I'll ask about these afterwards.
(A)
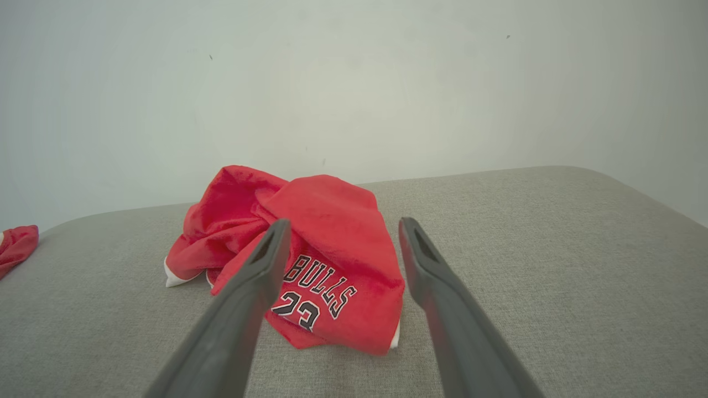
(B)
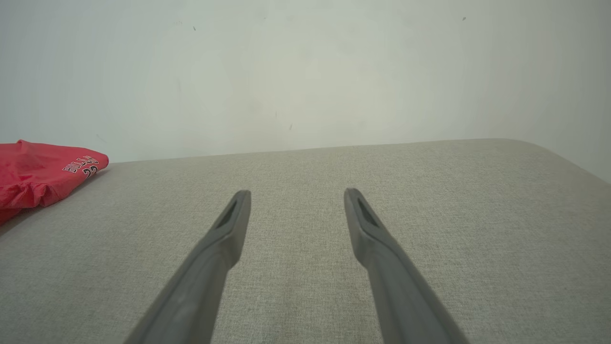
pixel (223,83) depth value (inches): 22.6
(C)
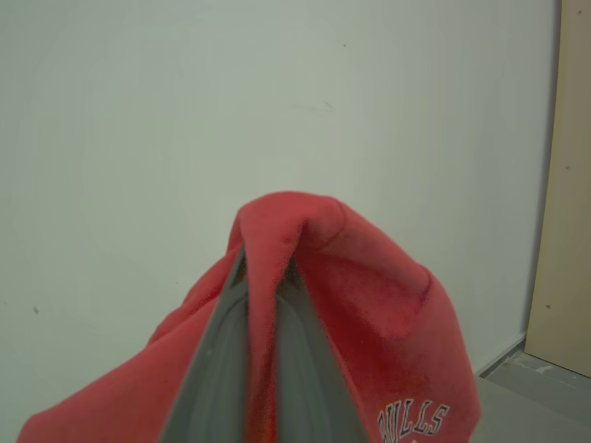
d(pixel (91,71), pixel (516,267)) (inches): 47.5
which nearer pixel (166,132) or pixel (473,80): pixel (166,132)
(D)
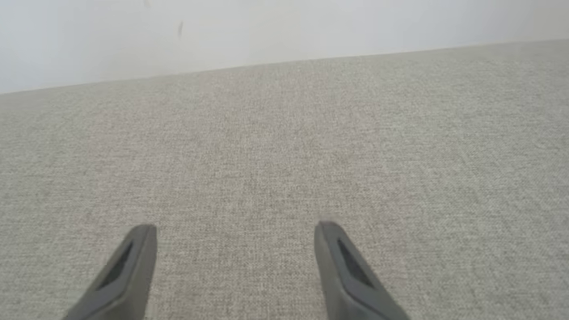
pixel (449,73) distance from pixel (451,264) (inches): 7.3
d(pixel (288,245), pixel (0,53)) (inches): 21.5
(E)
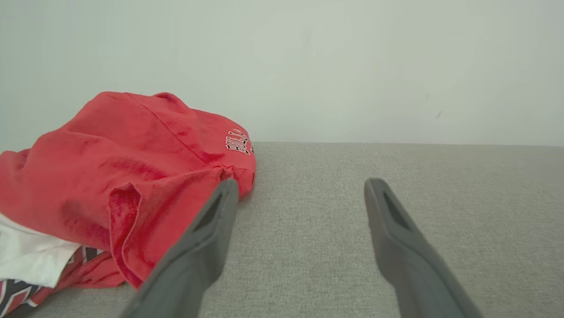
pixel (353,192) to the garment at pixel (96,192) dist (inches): 9.4
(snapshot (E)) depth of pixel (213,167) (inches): 11.7
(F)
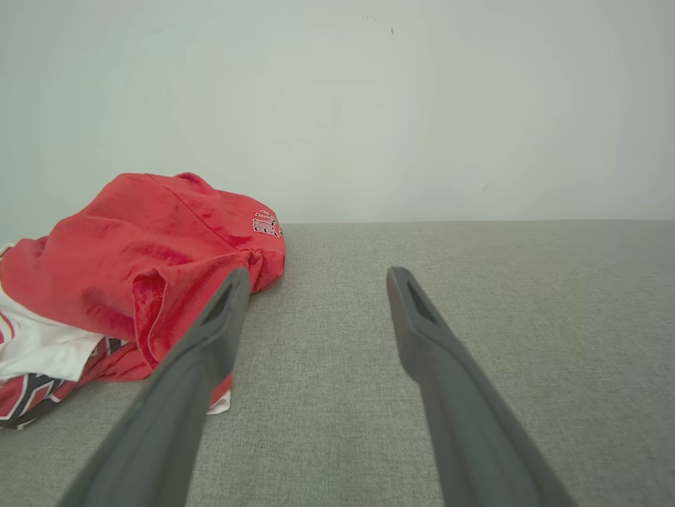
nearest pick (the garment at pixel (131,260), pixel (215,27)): garment at pixel (131,260)
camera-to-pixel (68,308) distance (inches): 7.8
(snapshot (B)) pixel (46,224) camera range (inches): 12.3
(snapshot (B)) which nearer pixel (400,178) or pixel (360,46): pixel (400,178)
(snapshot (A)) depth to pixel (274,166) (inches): 25.1
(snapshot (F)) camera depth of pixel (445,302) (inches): 11.8
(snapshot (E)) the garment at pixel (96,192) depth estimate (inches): 8.4
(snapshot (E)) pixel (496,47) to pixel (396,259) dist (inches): 25.7
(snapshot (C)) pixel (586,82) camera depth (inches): 35.7
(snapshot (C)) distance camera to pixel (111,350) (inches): 14.4
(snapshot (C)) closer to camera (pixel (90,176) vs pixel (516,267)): pixel (90,176)
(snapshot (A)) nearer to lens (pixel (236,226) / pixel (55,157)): pixel (236,226)
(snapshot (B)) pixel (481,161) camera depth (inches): 13.5
